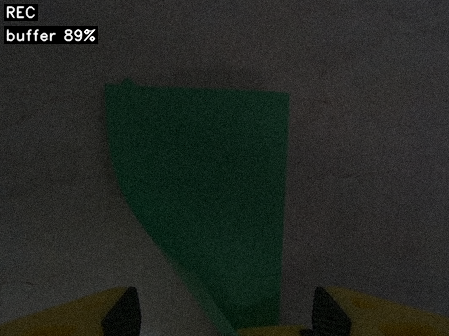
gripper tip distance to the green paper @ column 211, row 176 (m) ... 0.09
